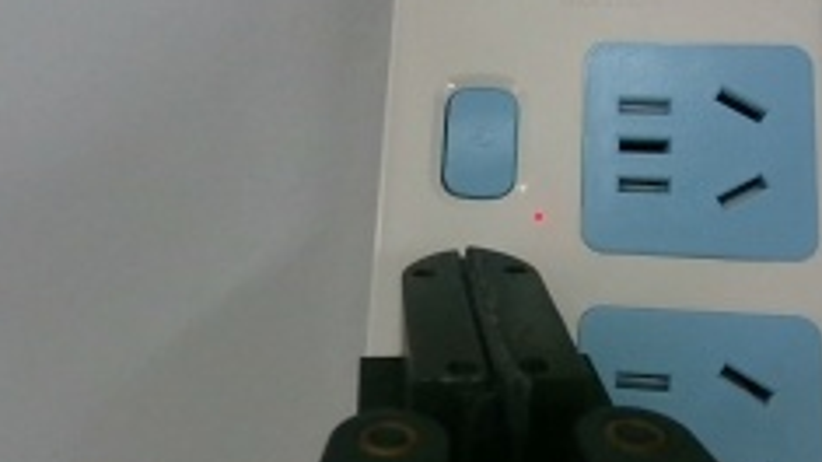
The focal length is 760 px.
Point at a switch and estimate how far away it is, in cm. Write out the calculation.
Pixel: (477, 145)
Endpoints: (479, 89), (479, 197)
Apparent size = 197 − 89 = 108 px
True size ≈ 1.8 cm
Depth = focal length × true size / apparent size = 760 × 1.8 / 108 = 12.7 cm
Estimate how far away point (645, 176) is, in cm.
11.8
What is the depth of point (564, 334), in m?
0.084
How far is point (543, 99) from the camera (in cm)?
12.3
